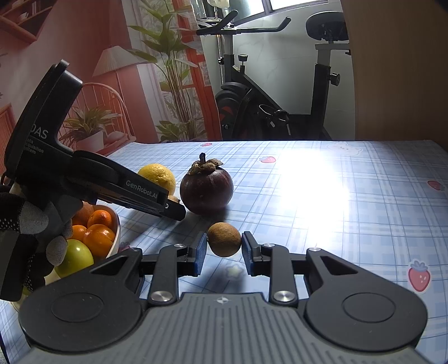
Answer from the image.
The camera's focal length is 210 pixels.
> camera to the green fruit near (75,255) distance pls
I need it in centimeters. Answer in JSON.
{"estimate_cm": 15.6}
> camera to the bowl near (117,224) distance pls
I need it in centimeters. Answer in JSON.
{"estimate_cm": 21.1}
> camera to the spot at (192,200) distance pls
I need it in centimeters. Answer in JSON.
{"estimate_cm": 21.6}
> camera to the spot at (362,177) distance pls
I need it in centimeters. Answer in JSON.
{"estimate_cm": 22.6}
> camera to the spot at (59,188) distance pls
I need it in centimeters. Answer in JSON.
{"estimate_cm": 11.5}
